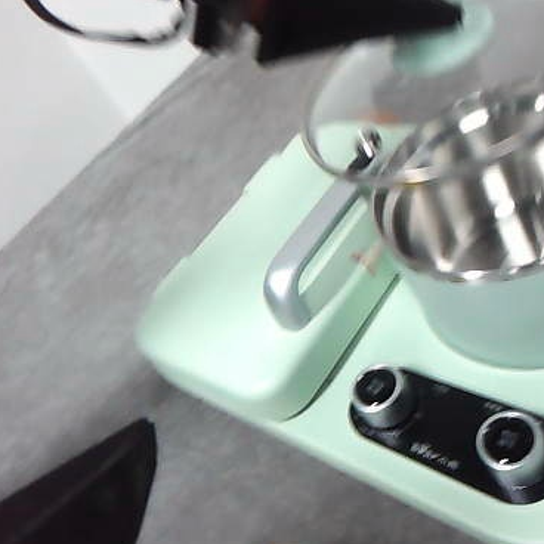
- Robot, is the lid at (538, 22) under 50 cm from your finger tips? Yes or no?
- Yes
